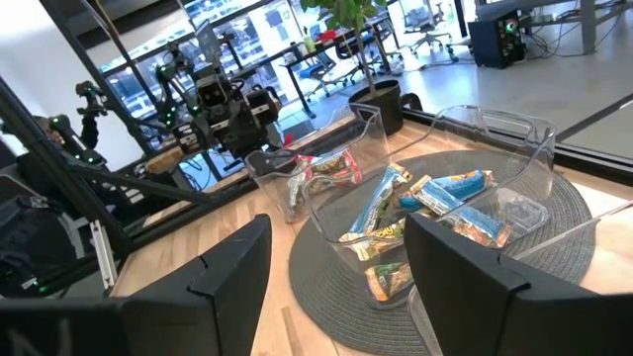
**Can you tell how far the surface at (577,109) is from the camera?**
217.9 centimeters.

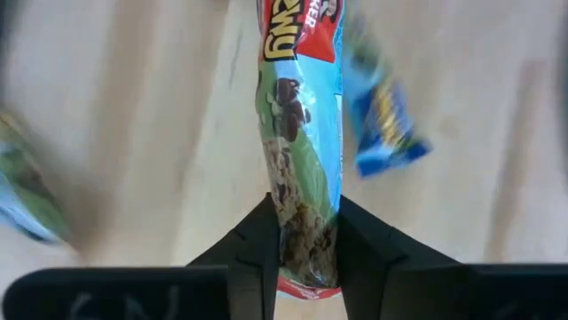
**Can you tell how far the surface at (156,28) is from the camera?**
18.1 centimeters.

